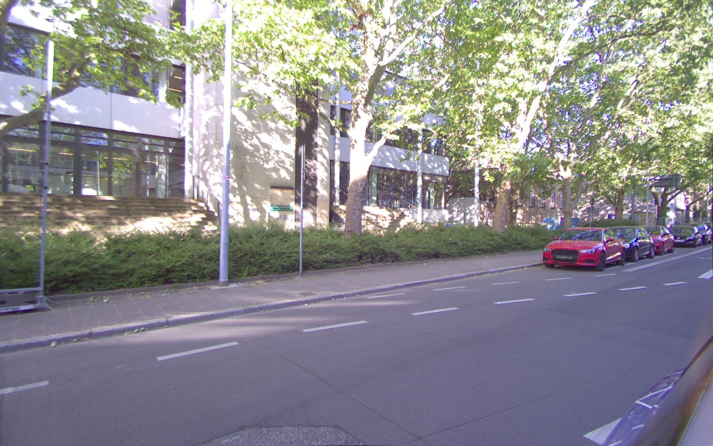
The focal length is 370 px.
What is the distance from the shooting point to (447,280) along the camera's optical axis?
10.0m

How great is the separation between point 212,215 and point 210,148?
9.54 feet

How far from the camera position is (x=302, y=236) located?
9355 millimetres

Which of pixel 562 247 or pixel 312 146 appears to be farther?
pixel 312 146

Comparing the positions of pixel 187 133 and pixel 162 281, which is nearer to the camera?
pixel 162 281

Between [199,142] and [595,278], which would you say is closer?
[595,278]

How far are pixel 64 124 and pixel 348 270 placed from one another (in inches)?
609

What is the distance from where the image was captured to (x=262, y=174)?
685 inches

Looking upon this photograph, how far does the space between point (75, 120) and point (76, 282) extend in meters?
13.7

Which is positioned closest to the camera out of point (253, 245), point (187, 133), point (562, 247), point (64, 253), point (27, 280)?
point (27, 280)

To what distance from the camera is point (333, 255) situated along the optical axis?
10210 mm

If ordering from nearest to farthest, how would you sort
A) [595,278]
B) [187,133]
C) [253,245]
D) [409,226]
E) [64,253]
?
[64,253], [253,245], [595,278], [409,226], [187,133]

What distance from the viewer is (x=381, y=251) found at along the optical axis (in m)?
11.4

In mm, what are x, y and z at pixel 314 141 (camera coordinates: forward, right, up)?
(19270, -1959, 3903)

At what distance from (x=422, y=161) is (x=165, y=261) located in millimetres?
21201

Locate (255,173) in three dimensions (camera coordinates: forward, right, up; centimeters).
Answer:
(1719, -450, 206)

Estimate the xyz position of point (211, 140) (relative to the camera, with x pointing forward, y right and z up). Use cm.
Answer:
(1653, -631, 337)

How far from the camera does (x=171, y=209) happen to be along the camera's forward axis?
48.2 ft

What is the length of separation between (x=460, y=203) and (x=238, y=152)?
32968mm

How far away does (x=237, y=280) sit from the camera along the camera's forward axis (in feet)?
27.4

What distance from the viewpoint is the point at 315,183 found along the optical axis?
19.4 m

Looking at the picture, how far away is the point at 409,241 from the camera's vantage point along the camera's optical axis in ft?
42.3

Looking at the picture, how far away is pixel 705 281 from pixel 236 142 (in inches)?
659
